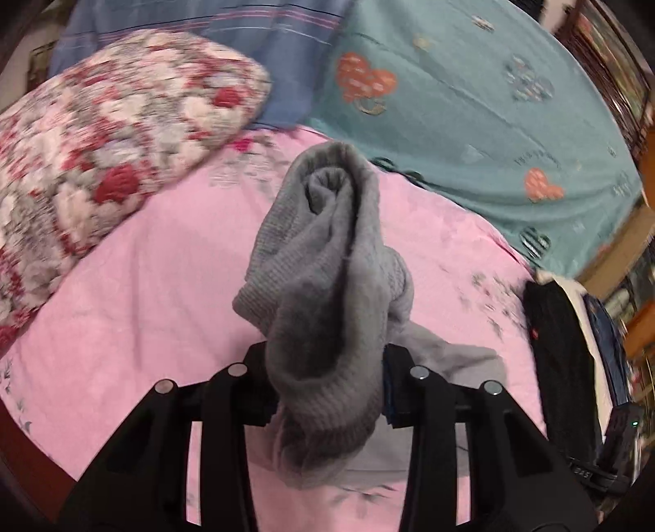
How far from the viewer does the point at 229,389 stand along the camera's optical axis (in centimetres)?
6.6

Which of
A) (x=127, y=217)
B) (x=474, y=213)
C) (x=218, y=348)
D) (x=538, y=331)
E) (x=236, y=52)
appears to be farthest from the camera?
(x=474, y=213)

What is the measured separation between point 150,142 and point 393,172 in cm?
54.8

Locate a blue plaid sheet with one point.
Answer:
(245, 41)

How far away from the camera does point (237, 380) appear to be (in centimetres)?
7.1

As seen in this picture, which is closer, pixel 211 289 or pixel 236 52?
pixel 211 289

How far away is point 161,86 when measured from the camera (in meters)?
0.282

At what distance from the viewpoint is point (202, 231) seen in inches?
12.63

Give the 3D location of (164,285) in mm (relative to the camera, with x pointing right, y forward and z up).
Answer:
(-192, 250, -29)

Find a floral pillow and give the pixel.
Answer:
(102, 135)

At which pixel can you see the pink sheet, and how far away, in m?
[143,286], 0.235 m

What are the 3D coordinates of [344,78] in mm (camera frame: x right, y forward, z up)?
(41, 503, 447)

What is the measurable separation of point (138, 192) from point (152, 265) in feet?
0.367

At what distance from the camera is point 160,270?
0.259 meters

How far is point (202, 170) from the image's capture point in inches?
15.54

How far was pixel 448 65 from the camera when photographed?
1.330ft

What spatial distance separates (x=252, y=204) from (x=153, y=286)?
20.6 cm

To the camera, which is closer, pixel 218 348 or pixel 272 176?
pixel 218 348

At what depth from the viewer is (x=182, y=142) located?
0.317 m

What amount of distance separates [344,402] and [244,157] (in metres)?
0.485
